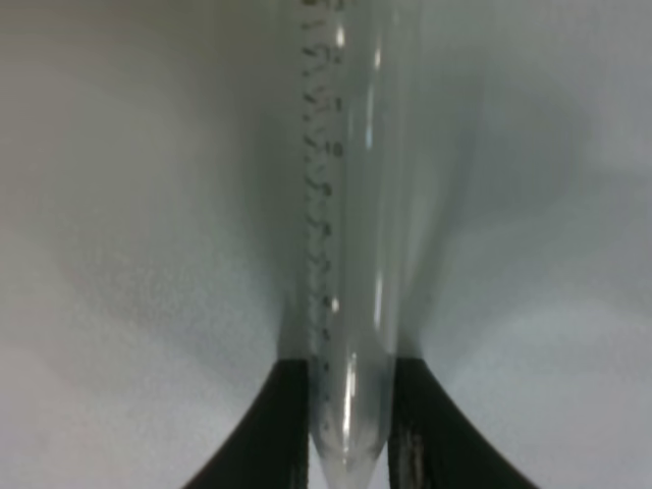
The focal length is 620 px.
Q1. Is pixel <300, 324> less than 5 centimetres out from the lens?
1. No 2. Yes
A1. 1

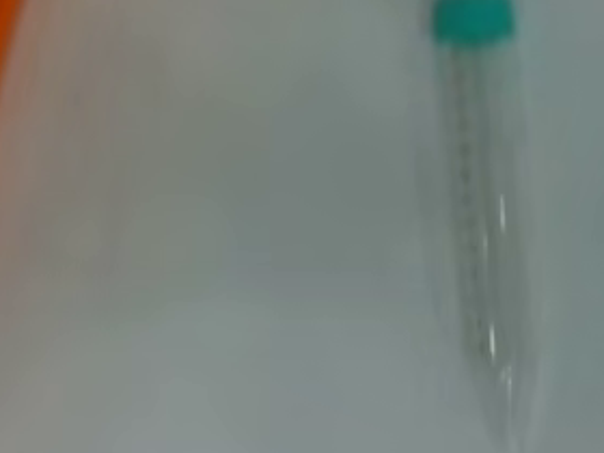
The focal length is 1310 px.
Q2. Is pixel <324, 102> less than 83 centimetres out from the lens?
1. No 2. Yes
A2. 2

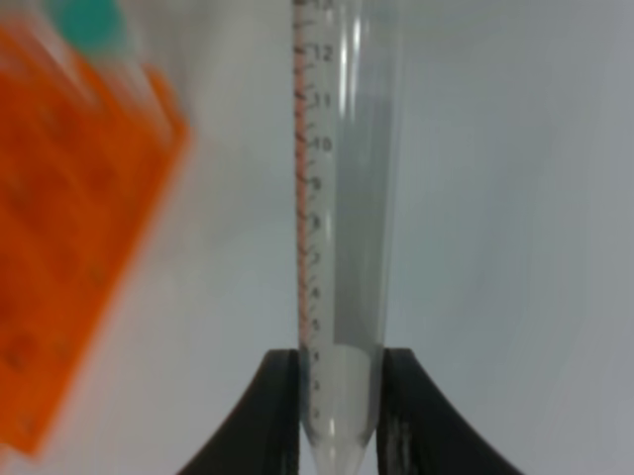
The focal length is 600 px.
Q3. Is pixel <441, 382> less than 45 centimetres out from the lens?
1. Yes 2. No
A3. 1

